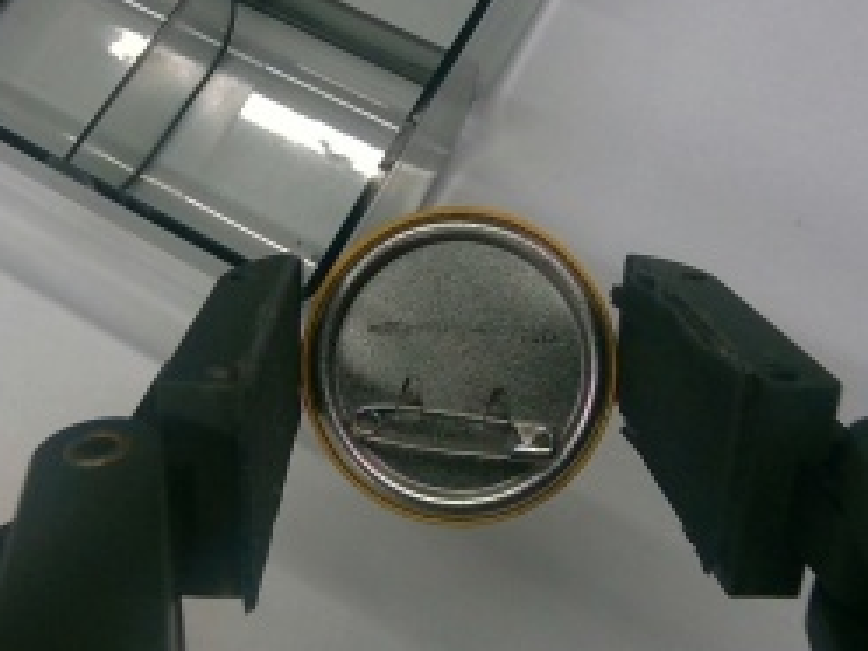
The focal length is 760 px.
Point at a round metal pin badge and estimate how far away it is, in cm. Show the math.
Pixel: (460, 344)
Endpoints: (460, 211), (460, 519)
Apparent size = 519 - 211 = 308 px
True size ~ 3.8 cm
Distance from the camera = focal length * true size / apparent size = 760 * 3.8 / 308 = 9.4 cm
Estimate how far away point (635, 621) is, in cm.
14.3
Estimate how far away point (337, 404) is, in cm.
9.7
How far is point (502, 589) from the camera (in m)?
0.145
